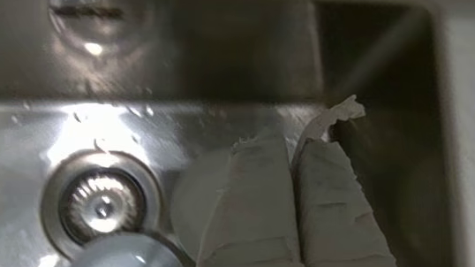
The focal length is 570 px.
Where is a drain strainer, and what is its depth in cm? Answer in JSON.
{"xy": [102, 194], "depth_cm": 56.6}
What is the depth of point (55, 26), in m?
0.425
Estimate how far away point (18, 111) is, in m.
0.563
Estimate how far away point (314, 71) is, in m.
0.519
